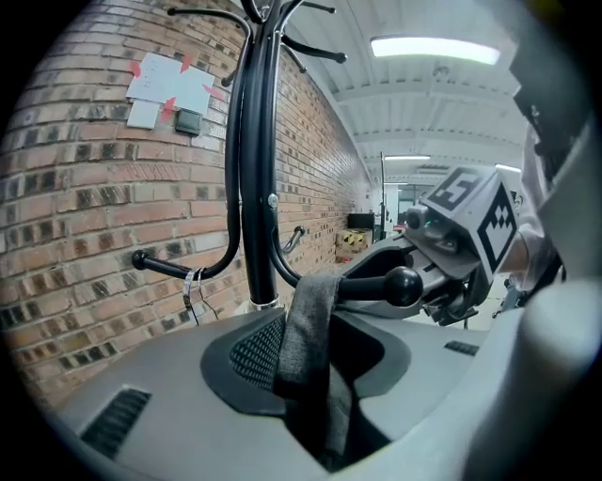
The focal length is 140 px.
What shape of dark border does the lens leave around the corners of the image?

A rounded, circular vignette

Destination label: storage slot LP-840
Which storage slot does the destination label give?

The label gives storage slot LP-840.

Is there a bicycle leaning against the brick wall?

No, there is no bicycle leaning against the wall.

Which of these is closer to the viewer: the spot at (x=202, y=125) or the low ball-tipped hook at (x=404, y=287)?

the low ball-tipped hook at (x=404, y=287)

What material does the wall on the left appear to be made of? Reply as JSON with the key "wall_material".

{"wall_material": "brick"}

